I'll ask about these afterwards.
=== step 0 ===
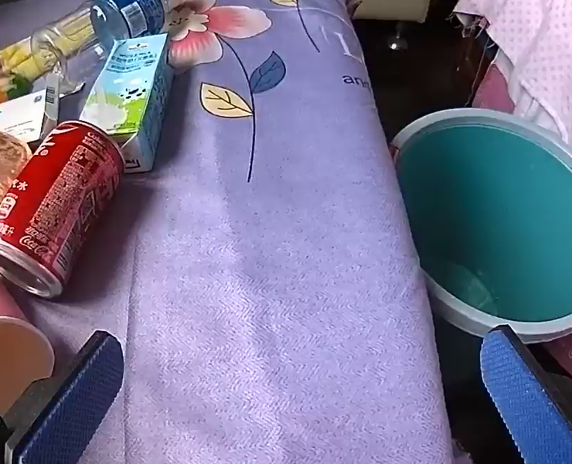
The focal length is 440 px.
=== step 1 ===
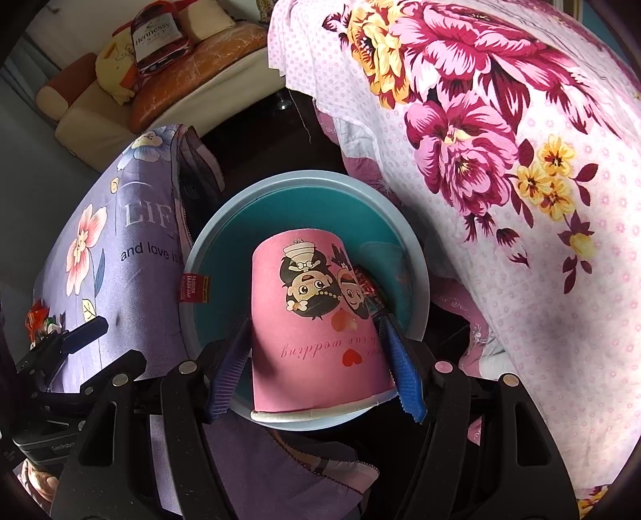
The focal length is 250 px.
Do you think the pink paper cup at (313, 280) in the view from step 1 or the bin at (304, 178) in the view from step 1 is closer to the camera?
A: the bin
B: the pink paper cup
B
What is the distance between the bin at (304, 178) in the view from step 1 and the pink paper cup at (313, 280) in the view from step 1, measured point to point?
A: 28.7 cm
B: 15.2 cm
B
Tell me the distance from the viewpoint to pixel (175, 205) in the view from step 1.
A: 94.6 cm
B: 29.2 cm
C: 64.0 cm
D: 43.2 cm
B
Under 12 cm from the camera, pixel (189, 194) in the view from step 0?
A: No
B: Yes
A
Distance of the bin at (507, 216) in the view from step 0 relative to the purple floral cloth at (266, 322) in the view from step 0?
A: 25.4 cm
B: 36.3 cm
B
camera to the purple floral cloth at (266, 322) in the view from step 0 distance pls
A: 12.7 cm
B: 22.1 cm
B
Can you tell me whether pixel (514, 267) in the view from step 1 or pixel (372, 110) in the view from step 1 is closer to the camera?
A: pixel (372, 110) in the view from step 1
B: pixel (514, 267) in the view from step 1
B
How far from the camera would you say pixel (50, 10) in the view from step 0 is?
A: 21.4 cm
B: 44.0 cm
B
